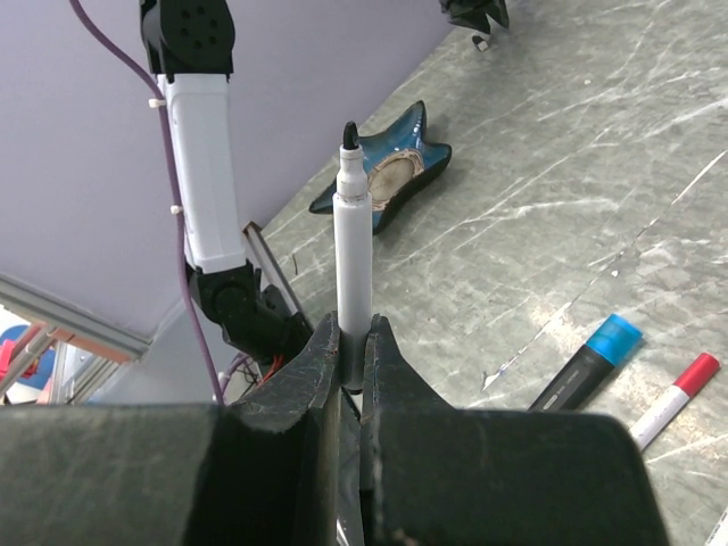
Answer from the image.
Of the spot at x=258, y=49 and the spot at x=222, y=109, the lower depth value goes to the spot at x=222, y=109.
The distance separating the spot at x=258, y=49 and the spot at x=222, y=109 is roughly 30.0 cm.
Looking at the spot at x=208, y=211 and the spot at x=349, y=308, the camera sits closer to the spot at x=349, y=308.
